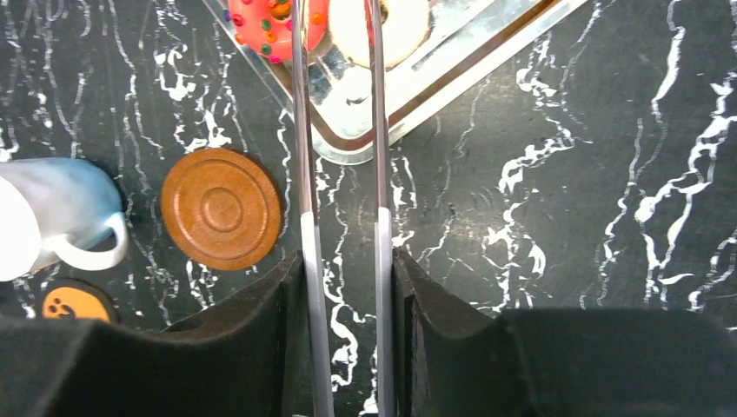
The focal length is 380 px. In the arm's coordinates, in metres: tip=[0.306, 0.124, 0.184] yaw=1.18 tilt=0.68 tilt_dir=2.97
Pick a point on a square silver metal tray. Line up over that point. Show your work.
Square silver metal tray: at (482, 29)
Spot straight below the gripper: (391, 190)
Offset right in the image ≈ 0.066 m
Offset up in the image ≈ 0.120 m
Image right, in the arm's axes = (cos(yaw), sin(yaw)) = (cos(1.18), sin(1.18)) = (0.381, 0.925)
Image up, in the arm's axes = (-sin(yaw), cos(yaw)) = (-0.925, 0.381)
Move = offset right × image right + offset up × image up = 0.066 × (0.381, 0.925) + 0.120 × (-0.925, 0.381) = (-0.086, 0.107) m
Target = tip + move = (0.306, 0.124) + (-0.086, 0.107) = (0.220, 0.231) m
Length of the move = √((-0.086)² + 0.107²) = 0.137 m
Lined up already (within 0.02 m)? 0.137 ≥ 0.02, so no
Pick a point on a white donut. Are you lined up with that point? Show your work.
White donut: at (351, 28)
Spot straight below the gripper: (391, 190)
Offset right in the image ≈ -0.026 m
Offset up in the image ≈ 0.117 m
Image right, in the arm's axes = (cos(yaw), sin(yaw)) = (cos(1.18), sin(1.18)) = (0.381, 0.925)
Image up, in the arm's axes = (-sin(yaw), cos(yaw)) = (-0.925, 0.381)
Move = offset right × image right + offset up × image up = -0.026 × (0.381, 0.925) + 0.117 × (-0.925, 0.381) = (-0.118, 0.021) m
Target = tip + move = (0.306, 0.124) + (-0.118, 0.021) = (0.188, 0.145) m
Length of the move = √((-0.118)² + 0.021²) = 0.120 m
Lined up (within 0.02 m)? 0.120 ≥ 0.02, so no
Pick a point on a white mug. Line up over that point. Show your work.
White mug: at (63, 215)
Spot straight below the gripper: (391, 190)
Offset right in the image ≈ -0.245 m
Offset up in the image ≈ -0.014 m
Image right, in the arm's axes = (cos(yaw), sin(yaw)) = (cos(1.18), sin(1.18)) = (0.381, 0.925)
Image up, in the arm's axes = (-sin(yaw), cos(yaw)) = (-0.925, 0.381)
Move = offset right × image right + offset up × image up = -0.245 × (0.381, 0.925) + (-0.014) × (-0.925, 0.381) = (-0.080, -0.232) m
Target = tip + move = (0.306, 0.124) + (-0.080, -0.232) = (0.226, -0.108) m
Length of the move = √((-0.080)² + (-0.232)²) = 0.245 m
Lined up already (within 0.02 m)? 0.245 ≥ 0.02, so no
